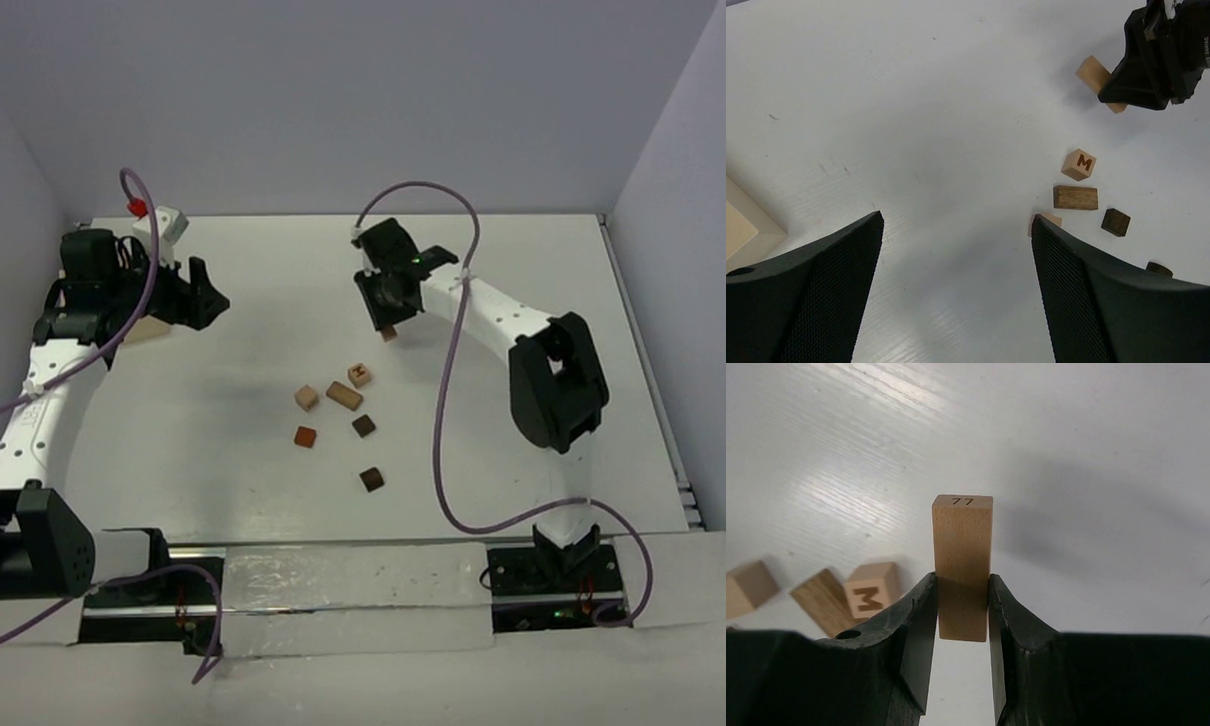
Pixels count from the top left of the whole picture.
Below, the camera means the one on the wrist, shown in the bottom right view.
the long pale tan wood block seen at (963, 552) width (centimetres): 2.4
